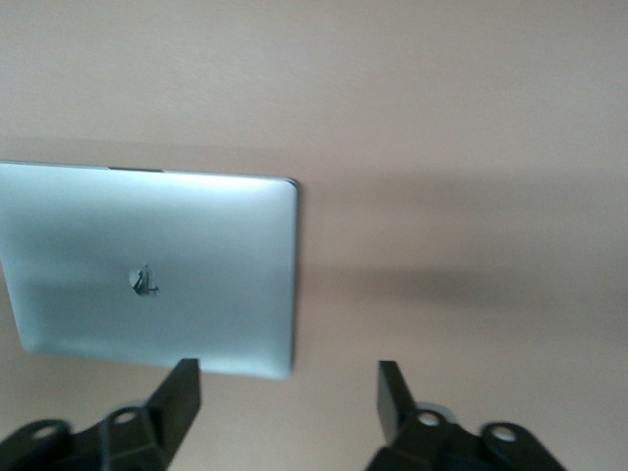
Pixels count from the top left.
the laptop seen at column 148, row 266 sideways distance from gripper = 0.154 meters to the left
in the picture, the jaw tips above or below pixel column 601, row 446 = above
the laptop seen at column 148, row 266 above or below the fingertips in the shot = above
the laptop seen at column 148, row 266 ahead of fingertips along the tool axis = 0.217 meters
